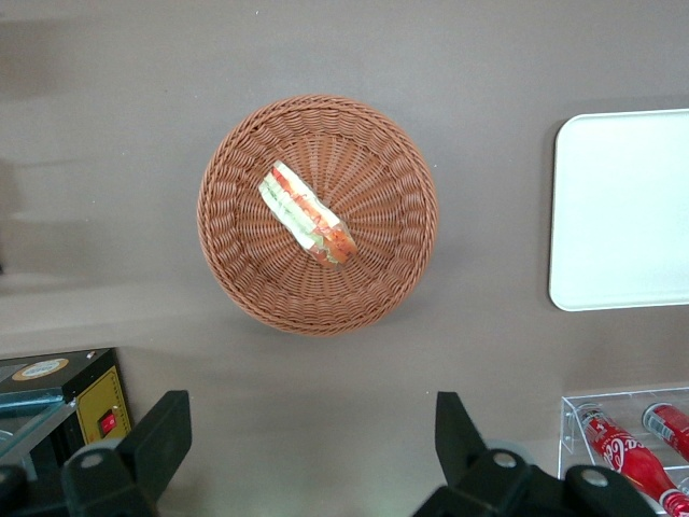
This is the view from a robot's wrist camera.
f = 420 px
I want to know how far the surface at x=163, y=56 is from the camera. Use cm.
Estimated at 51.7 cm.
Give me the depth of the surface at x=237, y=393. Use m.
Roughly 0.616 m from the viewpoint.
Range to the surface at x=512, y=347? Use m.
The depth is 0.607 m.
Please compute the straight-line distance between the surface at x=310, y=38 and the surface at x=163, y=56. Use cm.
~18.5 cm
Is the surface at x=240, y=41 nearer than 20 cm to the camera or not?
Nope
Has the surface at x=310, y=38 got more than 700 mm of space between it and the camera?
Nope
